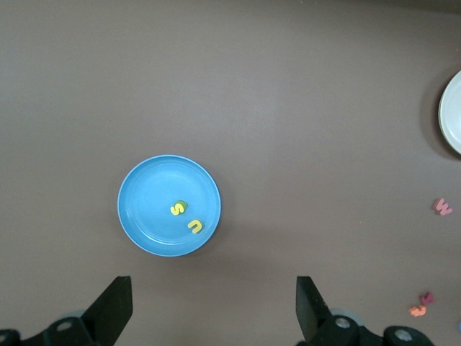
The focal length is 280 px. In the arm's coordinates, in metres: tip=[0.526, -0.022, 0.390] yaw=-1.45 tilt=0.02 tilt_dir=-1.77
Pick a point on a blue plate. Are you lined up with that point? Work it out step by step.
Blue plate: at (166, 179)
Where the gripper would land: (224, 188)
Offset right in the image ≈ -0.115 m
Offset up in the image ≈ 0.021 m
Image right, in the arm's axes = (cos(yaw), sin(yaw)) = (cos(-1.45), sin(-1.45)) = (0.121, -0.993)
Image up, in the arm's axes = (-sin(yaw), cos(yaw)) = (0.993, 0.121)
Move = offset right × image right + offset up × image up = -0.115 × (0.121, -0.993) + 0.021 × (0.993, 0.121) = (0.007, 0.117) m
Target = tip + move = (0.526, -0.022) + (0.007, 0.117) = (0.533, 0.095) m
Distance to move = √(0.007² + 0.117²) = 0.117 m
Lined up (within 0.02 m)? 0.117 ≥ 0.02, so no
